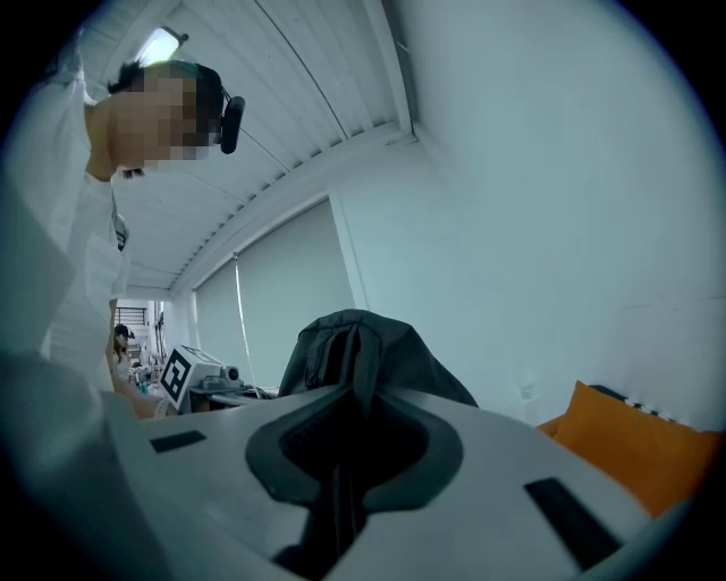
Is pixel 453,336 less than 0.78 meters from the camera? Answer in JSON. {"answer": false}
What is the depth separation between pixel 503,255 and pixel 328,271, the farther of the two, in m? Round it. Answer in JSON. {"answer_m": 0.8}
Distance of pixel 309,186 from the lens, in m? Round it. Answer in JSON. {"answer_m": 1.6}
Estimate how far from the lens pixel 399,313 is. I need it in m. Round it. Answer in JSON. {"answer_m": 1.2}
